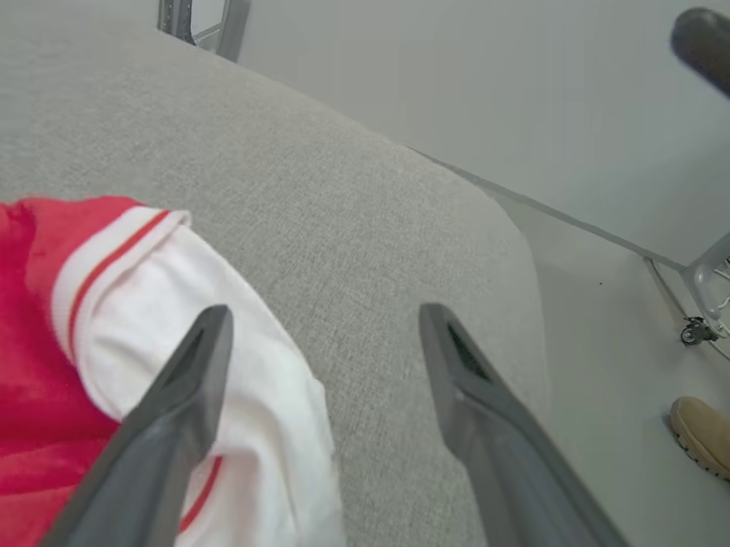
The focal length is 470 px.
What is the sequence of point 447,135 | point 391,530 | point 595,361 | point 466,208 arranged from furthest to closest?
point 447,135 > point 595,361 > point 466,208 > point 391,530

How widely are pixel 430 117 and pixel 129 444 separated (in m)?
1.039

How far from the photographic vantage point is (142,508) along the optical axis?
64 mm

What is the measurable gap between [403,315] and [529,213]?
3.295 feet

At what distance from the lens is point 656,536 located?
66.6cm

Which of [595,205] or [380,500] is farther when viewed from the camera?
[595,205]

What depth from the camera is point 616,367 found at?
904 mm

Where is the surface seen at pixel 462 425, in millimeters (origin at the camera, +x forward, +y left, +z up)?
(82, -16, -25)

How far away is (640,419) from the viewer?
2.718 ft

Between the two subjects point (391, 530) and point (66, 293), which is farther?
point (391, 530)

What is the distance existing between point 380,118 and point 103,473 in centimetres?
104.7

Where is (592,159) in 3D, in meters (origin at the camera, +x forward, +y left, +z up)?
(1.029, -0.482, 0.243)

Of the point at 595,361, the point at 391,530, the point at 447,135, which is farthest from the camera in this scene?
the point at 447,135

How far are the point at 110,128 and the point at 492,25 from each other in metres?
0.837

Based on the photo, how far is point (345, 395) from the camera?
196mm

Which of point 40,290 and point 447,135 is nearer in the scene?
point 40,290

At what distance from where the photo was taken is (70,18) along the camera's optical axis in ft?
1.099

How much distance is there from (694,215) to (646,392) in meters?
0.461

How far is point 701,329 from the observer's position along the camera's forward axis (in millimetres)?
1066

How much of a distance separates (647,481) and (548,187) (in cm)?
61.7

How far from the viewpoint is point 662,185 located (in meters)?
1.049

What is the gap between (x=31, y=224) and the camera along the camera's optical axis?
13.2 centimetres

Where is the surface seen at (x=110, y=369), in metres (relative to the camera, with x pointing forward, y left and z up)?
(0.111, 0.061, -0.023)
